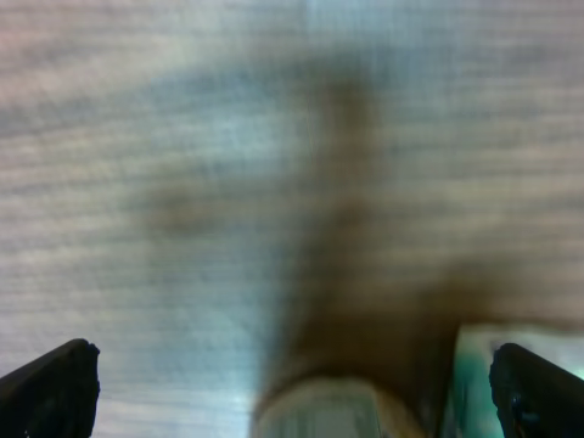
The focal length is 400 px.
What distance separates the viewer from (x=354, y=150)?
0.115 m

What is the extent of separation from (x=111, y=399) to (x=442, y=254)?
0.130m

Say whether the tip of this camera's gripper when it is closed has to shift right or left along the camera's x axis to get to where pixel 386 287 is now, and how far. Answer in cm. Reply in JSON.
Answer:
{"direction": "right", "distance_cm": 2.8}

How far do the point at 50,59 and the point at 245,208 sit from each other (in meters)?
0.069

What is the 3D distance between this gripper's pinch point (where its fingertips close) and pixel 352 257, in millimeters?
41

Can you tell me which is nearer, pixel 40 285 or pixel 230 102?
pixel 230 102

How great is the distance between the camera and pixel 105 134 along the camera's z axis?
0.118 metres

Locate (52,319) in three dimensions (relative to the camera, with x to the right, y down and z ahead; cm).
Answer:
(-8.3, 3.5, 13.9)

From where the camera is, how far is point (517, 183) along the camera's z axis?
115 mm

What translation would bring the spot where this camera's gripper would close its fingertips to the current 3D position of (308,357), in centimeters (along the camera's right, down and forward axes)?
(0.3, 1.4, 4.3)

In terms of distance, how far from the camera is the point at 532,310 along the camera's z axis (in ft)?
0.418

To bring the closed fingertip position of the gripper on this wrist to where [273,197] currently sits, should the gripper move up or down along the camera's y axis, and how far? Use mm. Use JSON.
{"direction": "up", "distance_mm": 41}

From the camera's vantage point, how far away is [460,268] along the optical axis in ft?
0.409

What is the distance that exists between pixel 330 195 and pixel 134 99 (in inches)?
2.51

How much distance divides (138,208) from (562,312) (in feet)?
0.465

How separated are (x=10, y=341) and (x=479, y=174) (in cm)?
16.9

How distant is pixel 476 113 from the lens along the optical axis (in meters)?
0.110

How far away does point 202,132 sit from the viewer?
0.382 ft

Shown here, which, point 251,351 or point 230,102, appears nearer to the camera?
point 230,102

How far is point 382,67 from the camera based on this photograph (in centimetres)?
10.8

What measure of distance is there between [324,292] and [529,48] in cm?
9.3

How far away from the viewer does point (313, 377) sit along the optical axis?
0.140 meters

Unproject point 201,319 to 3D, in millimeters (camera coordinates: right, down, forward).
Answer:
(-31, 34, 136)

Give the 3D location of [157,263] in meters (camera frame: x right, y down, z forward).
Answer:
(-0.044, 0.015, 0.130)
